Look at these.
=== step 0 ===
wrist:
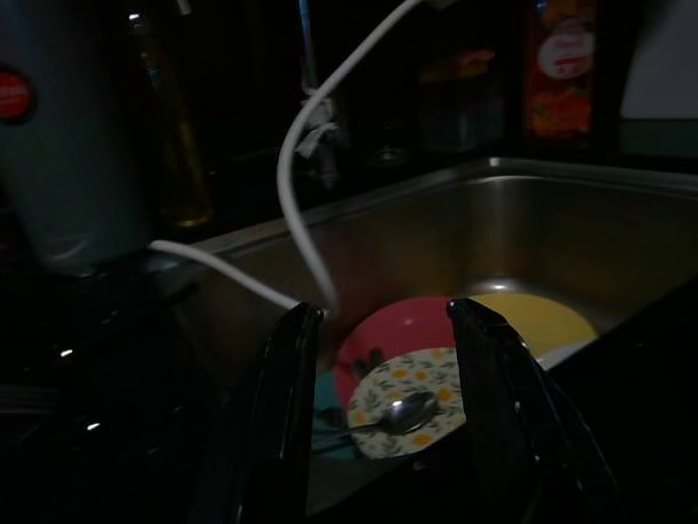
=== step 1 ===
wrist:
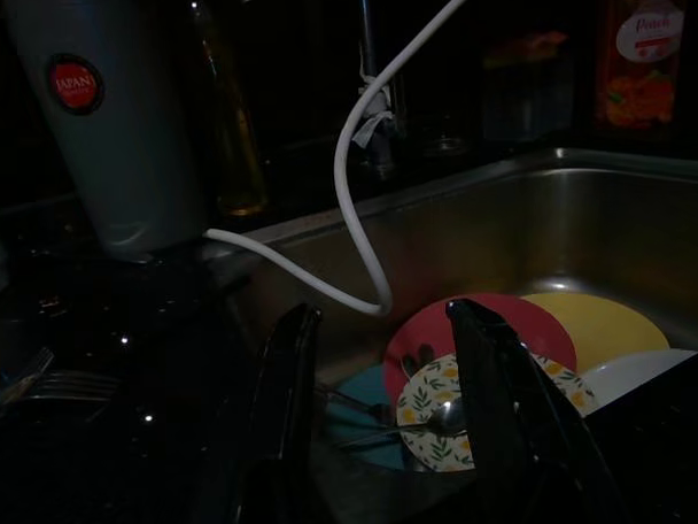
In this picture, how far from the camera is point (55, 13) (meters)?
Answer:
approx. 0.365 m
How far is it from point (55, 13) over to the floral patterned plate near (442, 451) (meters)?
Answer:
approx. 0.490 m
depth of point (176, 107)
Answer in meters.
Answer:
approx. 0.439 m
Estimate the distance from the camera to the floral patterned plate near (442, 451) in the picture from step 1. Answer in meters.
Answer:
approx. 0.430 m
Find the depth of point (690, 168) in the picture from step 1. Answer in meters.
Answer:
approx. 0.525 m
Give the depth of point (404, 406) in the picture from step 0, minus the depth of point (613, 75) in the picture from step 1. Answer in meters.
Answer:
-0.125 m
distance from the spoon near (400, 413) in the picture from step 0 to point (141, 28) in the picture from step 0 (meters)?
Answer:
approx. 0.459 m
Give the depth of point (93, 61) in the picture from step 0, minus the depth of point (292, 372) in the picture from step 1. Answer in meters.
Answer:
0.326 m
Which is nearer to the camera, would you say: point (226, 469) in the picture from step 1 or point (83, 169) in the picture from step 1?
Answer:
point (226, 469) in the picture from step 1
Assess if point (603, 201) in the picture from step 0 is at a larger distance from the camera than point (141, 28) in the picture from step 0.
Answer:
yes
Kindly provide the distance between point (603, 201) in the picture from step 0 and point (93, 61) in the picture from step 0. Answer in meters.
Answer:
approx. 0.575 m
